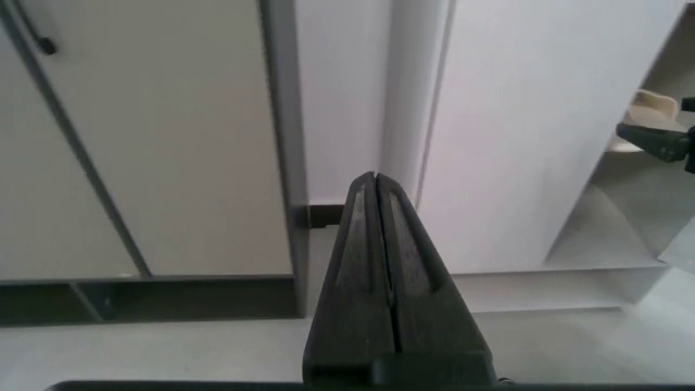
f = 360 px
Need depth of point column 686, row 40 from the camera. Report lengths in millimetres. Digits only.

514

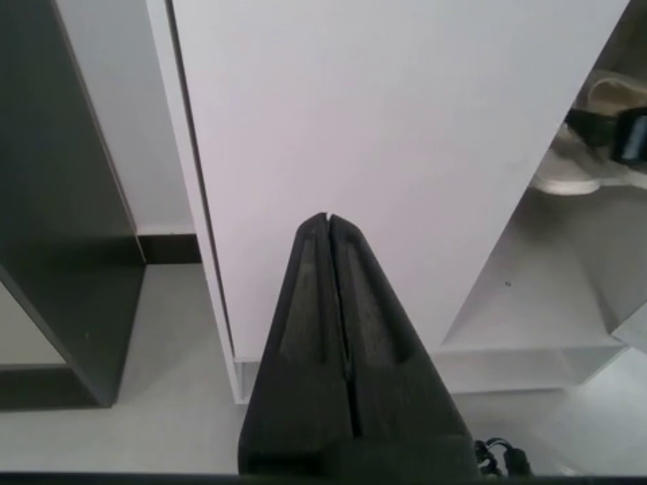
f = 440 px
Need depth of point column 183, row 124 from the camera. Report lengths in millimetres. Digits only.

235

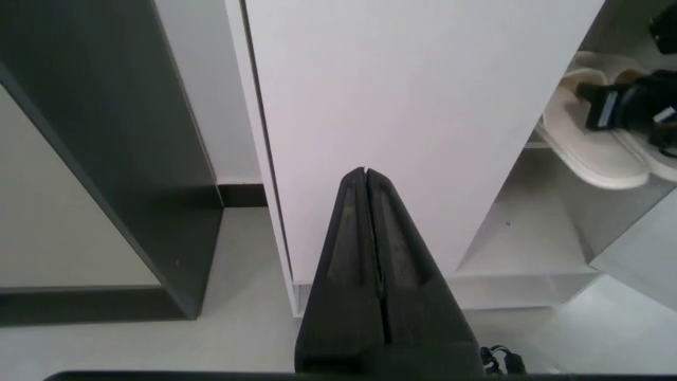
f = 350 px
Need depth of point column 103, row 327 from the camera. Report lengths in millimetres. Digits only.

507

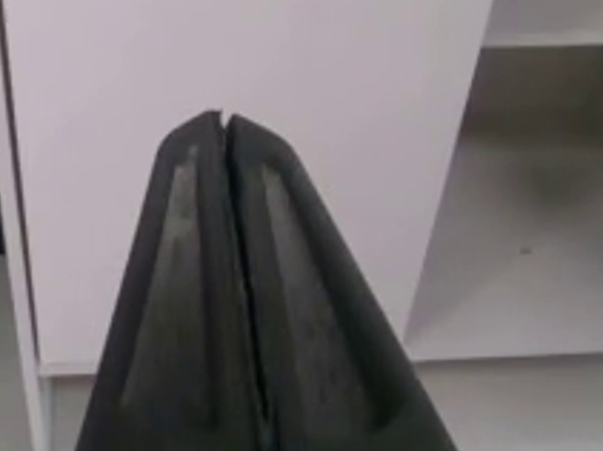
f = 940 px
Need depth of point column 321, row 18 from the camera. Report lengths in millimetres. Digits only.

402

